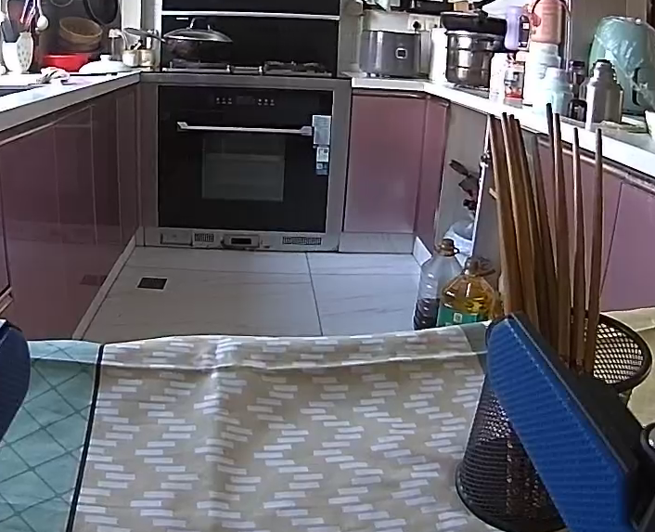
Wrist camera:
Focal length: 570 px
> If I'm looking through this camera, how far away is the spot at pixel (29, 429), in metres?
Roughly 0.304 m.
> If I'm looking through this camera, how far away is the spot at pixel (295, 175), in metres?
Roughly 2.507 m.
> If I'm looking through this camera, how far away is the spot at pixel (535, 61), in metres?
Roughly 1.790 m.
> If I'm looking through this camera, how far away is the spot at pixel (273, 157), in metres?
Roughly 2.466 m.
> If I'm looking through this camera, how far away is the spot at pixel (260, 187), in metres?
Roughly 2.516 m.
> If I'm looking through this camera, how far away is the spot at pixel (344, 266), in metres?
Roughly 2.541 m.
